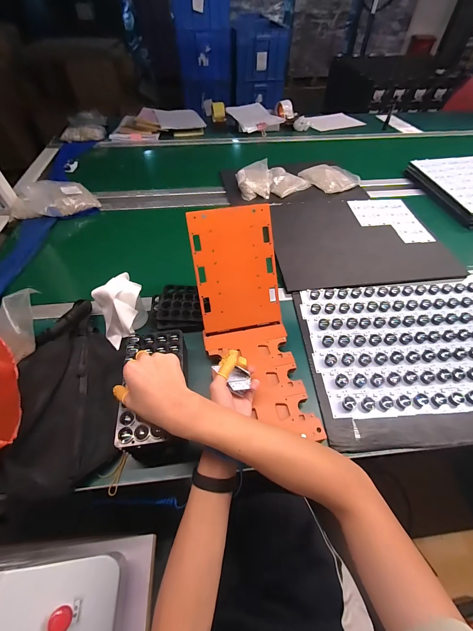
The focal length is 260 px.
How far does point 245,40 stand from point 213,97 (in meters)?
0.39

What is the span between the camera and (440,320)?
23.22 inches

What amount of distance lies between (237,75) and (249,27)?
0.864ft

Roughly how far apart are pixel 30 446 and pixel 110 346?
0.20 meters

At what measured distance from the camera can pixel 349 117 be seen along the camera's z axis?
4.492 feet

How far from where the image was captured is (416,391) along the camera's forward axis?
0.50 metres

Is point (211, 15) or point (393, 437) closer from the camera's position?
point (393, 437)

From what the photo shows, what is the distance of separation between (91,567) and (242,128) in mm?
1532

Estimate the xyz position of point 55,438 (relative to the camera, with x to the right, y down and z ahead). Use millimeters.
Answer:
(-293, 199, 428)

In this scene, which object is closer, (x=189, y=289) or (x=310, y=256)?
(x=189, y=289)

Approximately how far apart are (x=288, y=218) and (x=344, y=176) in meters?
0.36

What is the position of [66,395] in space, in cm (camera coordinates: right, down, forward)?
(-30.2, 14.1, 46.8)

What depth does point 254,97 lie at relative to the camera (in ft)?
6.91

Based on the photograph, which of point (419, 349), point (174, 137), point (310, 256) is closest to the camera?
point (419, 349)

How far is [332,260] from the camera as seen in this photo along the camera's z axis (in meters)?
0.70

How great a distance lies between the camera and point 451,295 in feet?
2.08

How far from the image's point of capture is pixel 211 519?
35.3 centimetres

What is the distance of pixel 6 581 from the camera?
1.189 ft

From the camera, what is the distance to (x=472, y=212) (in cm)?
80.7

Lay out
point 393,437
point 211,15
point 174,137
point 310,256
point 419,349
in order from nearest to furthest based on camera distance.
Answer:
1. point 393,437
2. point 419,349
3. point 310,256
4. point 174,137
5. point 211,15

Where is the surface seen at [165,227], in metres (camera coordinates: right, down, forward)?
(-0.255, -0.318, 0.953)

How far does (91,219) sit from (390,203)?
3.212 feet
